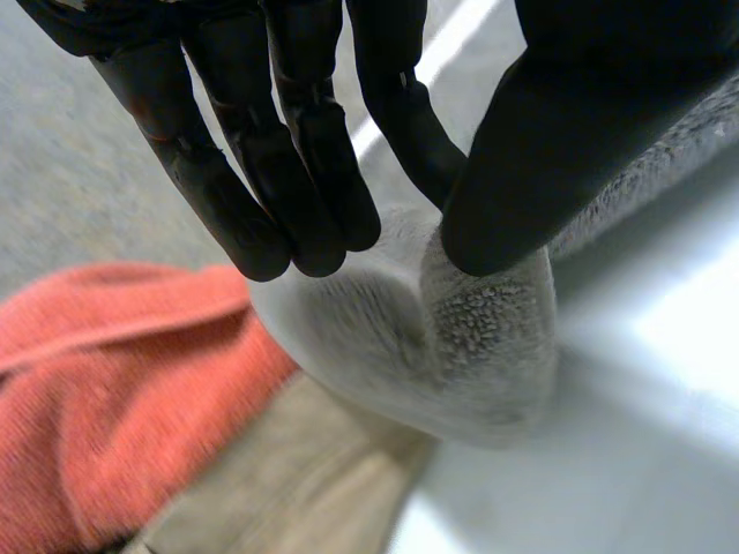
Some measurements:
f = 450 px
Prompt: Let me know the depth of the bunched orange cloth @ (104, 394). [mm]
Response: 196

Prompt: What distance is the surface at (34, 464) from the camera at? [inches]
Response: 7.1

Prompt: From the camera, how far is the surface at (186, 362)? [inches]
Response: 8.4

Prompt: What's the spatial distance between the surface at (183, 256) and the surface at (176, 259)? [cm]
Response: 0.9

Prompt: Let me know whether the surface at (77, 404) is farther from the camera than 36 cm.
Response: No

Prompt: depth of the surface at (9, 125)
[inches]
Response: 18.7

